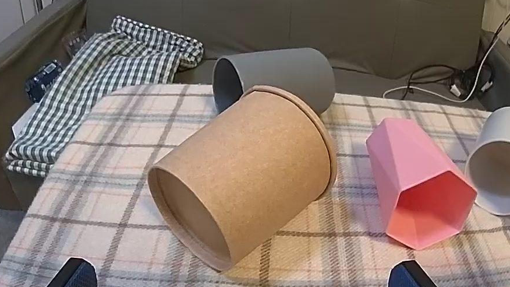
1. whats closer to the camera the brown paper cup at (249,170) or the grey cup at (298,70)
It looks like the brown paper cup is nearer.
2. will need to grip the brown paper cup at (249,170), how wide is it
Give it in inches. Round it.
Around 3 in across.
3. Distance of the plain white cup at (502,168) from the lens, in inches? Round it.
I'd say 11 in.
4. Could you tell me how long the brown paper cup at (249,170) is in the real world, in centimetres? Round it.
Estimated 12 cm.
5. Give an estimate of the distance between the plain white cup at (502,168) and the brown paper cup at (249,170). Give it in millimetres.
roughly 255 mm
